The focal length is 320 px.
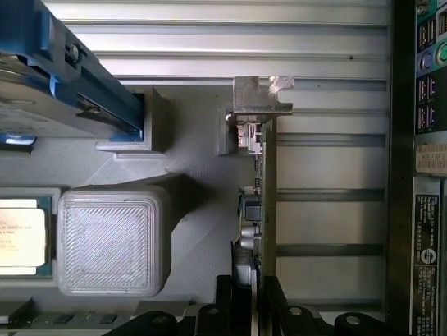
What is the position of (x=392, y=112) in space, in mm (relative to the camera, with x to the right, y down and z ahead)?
(112, -37, 213)

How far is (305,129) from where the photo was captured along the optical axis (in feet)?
0.76

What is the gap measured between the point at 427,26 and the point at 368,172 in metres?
0.10

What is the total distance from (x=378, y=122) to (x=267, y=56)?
0.308 feet

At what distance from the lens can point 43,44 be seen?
0.08 metres

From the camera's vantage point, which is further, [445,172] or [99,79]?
[445,172]

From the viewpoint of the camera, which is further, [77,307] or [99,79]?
[77,307]

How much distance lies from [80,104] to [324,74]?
0.571 feet

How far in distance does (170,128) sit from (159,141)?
0.085 ft

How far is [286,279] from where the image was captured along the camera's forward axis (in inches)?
9.12

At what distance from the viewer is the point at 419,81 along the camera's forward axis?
20.8 centimetres

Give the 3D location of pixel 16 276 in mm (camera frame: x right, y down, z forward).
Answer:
(-137, 72, 212)

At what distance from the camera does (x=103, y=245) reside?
0.271 ft

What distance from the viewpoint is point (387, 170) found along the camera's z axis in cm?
21.8

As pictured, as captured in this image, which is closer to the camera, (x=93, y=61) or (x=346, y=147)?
(x=93, y=61)

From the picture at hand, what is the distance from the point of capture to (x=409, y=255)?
213 mm

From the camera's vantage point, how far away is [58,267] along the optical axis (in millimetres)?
84
